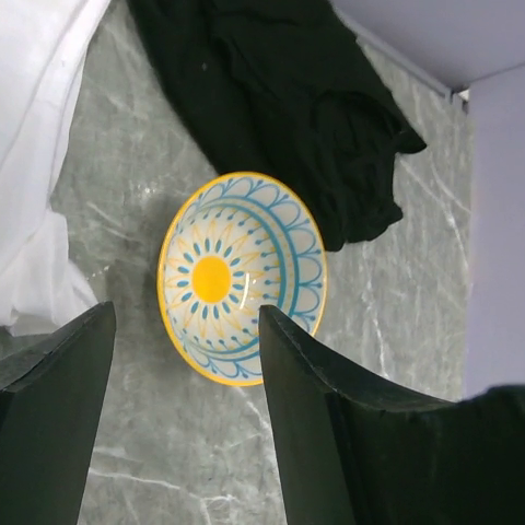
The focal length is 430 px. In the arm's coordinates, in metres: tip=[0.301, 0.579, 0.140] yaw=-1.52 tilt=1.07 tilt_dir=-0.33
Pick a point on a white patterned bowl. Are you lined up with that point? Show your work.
White patterned bowl: pixel (243, 251)
Spot straight below the gripper: (77, 305)
Error right in the image ≈ 0.110 m
Error up in the image ≈ 0.036 m
Image right, in the arm's axes = (cos(yaw), sin(yaw)) = (cos(-1.52), sin(-1.52)) = (0.051, -0.999)
Image up, in the arm's axes = (-sin(yaw), cos(yaw)) = (0.999, 0.051)
Move = error right · image right + error up · image up = 0.110 · (0.051, -0.999) + 0.036 · (0.999, 0.051) = (0.042, -0.108) m
New position = tip + move = (0.301, 0.579) + (0.042, -0.108) = (0.343, 0.471) m
Distance to move = √(0.042² + (-0.108)²) = 0.116 m
Lined up (within 0.02 m)? 0.116 ≥ 0.02, so no
